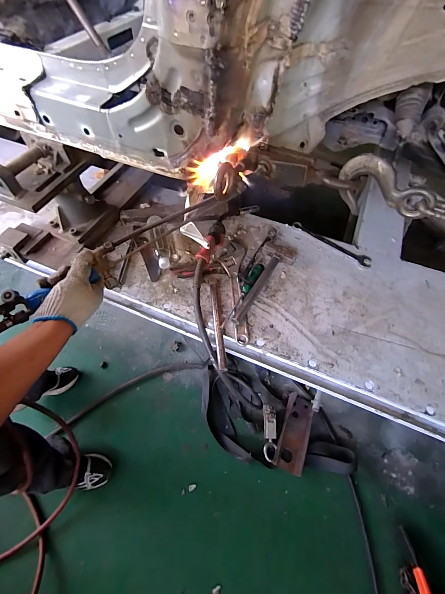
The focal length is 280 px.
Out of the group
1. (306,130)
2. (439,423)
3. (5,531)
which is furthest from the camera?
(5,531)

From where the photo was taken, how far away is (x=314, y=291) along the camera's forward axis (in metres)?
0.876

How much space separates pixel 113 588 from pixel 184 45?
1.679 metres

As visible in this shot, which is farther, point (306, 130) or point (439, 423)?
point (439, 423)

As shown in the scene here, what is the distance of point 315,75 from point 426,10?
19.7 cm

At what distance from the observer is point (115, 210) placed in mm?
1008

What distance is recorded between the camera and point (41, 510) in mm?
971

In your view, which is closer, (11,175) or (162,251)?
(11,175)

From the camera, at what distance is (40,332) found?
0.426 meters

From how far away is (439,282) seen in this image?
0.905 metres

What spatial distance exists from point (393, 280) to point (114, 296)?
36.48 inches

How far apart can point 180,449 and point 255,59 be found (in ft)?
3.907

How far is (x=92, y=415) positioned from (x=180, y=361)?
403mm

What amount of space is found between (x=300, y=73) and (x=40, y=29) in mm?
795

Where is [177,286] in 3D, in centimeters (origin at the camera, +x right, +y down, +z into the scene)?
(-13.8, -3.3, 87.8)

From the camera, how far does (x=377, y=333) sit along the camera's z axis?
0.805 m

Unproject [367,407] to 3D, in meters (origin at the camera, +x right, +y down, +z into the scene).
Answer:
(0.403, 0.308, 0.790)

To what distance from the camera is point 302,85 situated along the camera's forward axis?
594mm

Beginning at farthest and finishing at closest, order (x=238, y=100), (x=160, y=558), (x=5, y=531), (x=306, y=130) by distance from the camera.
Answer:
(x=160, y=558), (x=5, y=531), (x=306, y=130), (x=238, y=100)

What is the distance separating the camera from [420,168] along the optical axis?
29.61 inches

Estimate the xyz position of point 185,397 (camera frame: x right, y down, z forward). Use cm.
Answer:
(-15.8, 42.8, 121.9)

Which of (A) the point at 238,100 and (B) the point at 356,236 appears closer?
(A) the point at 238,100

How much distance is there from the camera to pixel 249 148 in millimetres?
562
